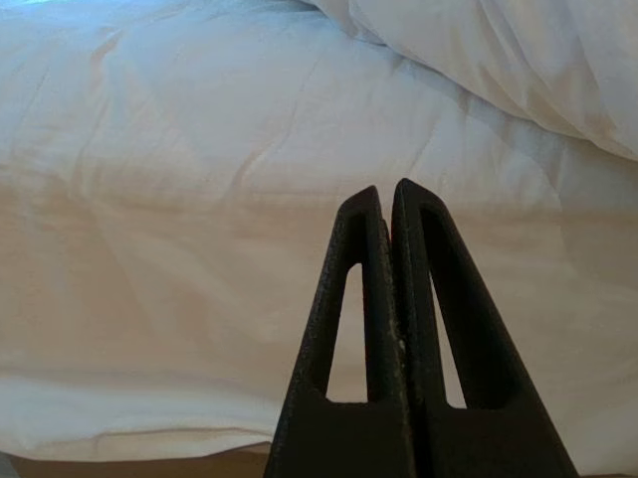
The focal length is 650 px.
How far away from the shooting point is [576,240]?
37.7 centimetres

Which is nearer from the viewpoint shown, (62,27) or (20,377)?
(62,27)

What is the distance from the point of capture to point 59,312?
484 millimetres

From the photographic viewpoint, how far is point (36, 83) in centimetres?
44.6

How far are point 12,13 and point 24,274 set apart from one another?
215 mm

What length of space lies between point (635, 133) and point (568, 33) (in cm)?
5.8

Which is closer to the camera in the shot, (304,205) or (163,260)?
(304,205)

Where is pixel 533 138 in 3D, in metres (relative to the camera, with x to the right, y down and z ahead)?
(0.126, -0.059, 0.375)

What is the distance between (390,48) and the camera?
0.422 m

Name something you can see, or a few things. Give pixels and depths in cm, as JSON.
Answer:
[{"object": "duvet", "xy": [587, 18], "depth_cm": 29.7}, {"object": "mattress", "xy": [91, 167], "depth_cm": 41.1}]

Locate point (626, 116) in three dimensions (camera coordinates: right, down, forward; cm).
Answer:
(14.0, -5.6, 29.0)

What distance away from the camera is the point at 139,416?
0.506 m

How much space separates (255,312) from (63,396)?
8.05 inches

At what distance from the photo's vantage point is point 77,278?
0.458 m

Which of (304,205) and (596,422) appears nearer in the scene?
(304,205)

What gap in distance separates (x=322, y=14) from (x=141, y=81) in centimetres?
14.3

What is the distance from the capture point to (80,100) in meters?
0.432

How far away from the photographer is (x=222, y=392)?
487 millimetres
